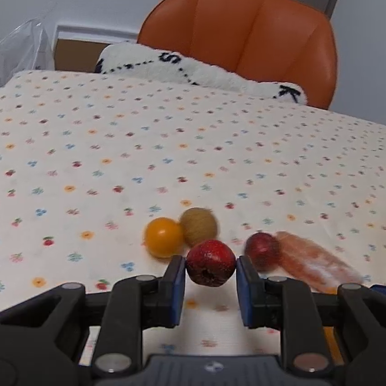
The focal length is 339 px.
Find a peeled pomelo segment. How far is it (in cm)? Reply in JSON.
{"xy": [316, 264], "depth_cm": 21.3}
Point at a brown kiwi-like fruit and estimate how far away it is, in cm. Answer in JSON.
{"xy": [199, 226], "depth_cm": 21.4}
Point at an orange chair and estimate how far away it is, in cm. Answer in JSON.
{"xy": [243, 31], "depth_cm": 76.8}
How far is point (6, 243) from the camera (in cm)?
17.9
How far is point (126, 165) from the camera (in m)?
0.277
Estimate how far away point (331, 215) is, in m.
0.295
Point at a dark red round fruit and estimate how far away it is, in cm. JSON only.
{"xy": [210, 266], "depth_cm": 15.0}
